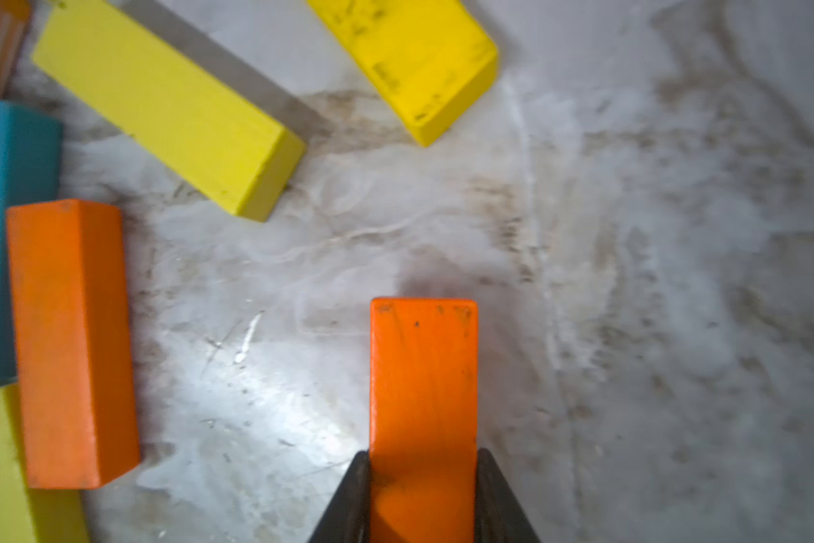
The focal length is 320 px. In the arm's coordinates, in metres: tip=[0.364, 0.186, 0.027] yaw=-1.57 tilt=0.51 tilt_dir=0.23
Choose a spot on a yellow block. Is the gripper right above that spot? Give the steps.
Yellow block: at (208, 134)
Where the gripper would land: (425, 468)
Error right in the picture ≈ -0.065 m
Error up in the picture ≈ 0.092 m
Picture right, in the arm's axes = (cos(yaw), sin(yaw)) = (cos(-1.57), sin(-1.57)) = (0.001, -1.000)
Picture up, in the arm's axes = (-sin(yaw), cos(yaw)) = (1.000, 0.001)
Move = error right × picture right + error up × picture up = -0.065 × (0.001, -1.000) + 0.092 × (1.000, 0.001) = (0.092, 0.065) m
Goal = tip + move = (0.364, 0.186) + (0.092, 0.065) = (0.456, 0.251) m
Length of the move = √(0.092² + 0.065²) = 0.113 m
Lined up (within 0.02 m)? 0.113 ≥ 0.02, so no
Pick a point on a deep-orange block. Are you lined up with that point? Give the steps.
Deep-orange block: at (65, 242)
Where the gripper would land: (425, 468)
Error right in the picture ≈ -0.119 m
Error up in the picture ≈ 0.063 m
Picture right, in the arm's axes = (cos(yaw), sin(yaw)) = (cos(-1.57), sin(-1.57)) = (0.001, -1.000)
Picture up, in the arm's axes = (-sin(yaw), cos(yaw)) = (1.000, 0.001)
Move = error right × picture right + error up × picture up = -0.119 × (0.001, -1.000) + 0.063 × (1.000, 0.001) = (0.063, 0.119) m
Goal = tip + move = (0.364, 0.186) + (0.063, 0.119) = (0.427, 0.305) m
Length of the move = √(0.063² + 0.119²) = 0.135 m
Lined up (within 0.02 m)? 0.135 ≥ 0.02, so no
